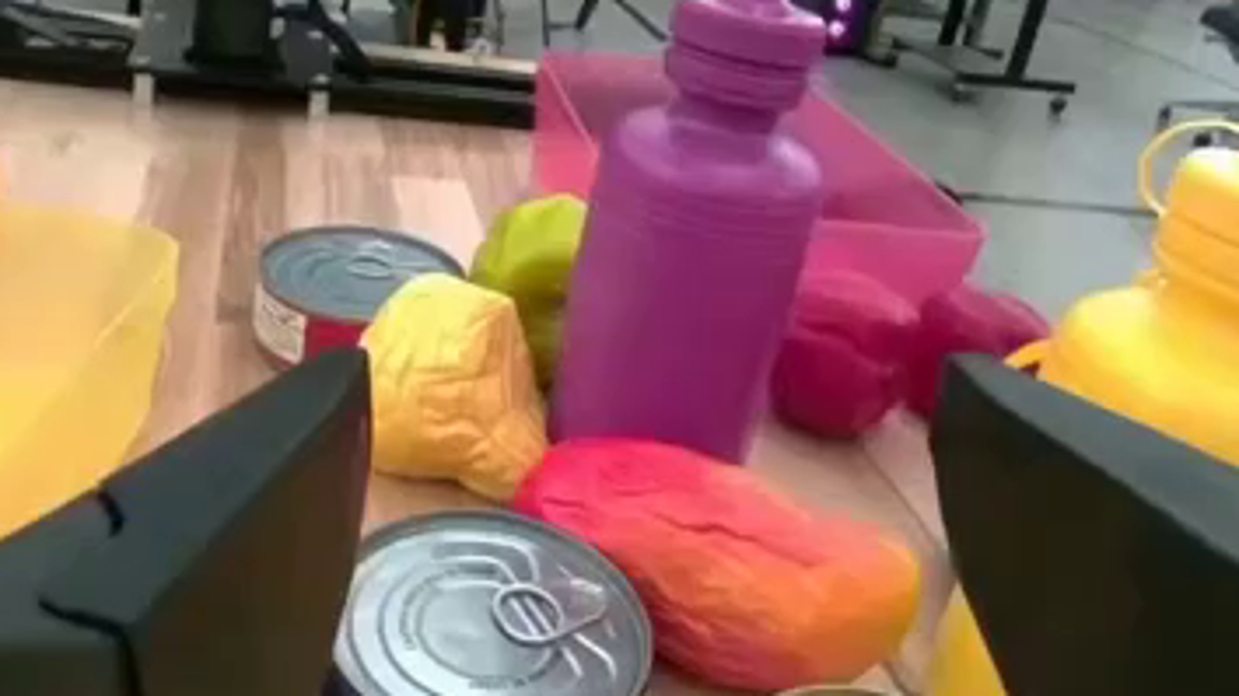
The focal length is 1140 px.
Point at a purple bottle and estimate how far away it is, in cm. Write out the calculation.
Position in the image: (708, 180)
Opposite edges: (601, 171), (808, 223)
Size in the image = √((808 - 601)² + (223 - 171)²) = 213 px
Actual size ≈ 6.9 cm
Distance from the camera = focal length × actual size / size in the image = 1140 × 6.9 / 213 = 36.9 cm
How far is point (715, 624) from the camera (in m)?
0.318
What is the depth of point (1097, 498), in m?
0.079
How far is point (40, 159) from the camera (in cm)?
59.4
